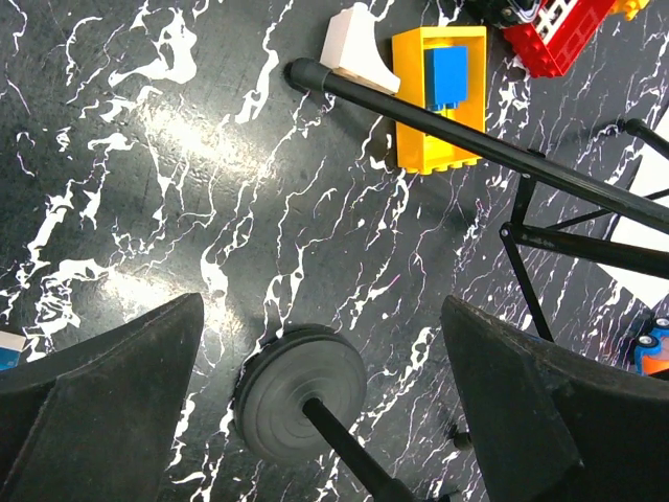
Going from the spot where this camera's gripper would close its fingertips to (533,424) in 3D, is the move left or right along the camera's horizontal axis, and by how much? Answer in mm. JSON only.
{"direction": "right", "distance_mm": 44}

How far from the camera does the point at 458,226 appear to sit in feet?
1.25

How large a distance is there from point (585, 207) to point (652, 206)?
28.7 centimetres

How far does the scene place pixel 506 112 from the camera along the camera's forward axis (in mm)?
378

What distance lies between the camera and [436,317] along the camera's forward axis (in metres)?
0.40

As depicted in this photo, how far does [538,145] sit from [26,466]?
0.46 m

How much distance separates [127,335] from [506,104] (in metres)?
0.38

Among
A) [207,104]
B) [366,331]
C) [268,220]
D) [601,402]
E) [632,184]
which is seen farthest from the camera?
[632,184]

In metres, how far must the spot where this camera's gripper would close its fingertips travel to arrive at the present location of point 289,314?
0.17

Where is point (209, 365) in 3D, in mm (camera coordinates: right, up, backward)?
(-85, -80, -295)

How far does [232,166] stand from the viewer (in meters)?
0.27

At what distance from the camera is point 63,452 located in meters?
0.07

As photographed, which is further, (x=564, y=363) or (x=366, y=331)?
(x=366, y=331)

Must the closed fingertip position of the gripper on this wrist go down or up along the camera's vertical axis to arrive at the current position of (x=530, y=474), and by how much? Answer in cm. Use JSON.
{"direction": "down", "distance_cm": 2.8}

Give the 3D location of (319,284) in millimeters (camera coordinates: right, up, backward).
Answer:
(-6, -24, -324)

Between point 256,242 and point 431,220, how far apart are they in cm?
16.2

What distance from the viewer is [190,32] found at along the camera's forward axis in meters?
0.24

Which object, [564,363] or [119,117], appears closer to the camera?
[564,363]

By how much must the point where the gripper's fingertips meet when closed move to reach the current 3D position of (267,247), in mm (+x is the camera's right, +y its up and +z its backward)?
(-41, 23, -146)

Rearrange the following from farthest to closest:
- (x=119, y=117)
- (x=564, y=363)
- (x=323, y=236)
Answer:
(x=323, y=236) → (x=119, y=117) → (x=564, y=363)

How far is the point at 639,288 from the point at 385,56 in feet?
1.75

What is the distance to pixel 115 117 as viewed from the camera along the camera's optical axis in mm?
232

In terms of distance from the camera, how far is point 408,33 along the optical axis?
0.931 ft

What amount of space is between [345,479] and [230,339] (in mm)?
199

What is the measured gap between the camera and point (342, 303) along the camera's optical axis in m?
0.34

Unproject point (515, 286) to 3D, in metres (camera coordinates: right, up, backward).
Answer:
(0.206, -0.035, -0.445)

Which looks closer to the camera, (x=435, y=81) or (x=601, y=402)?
(x=601, y=402)
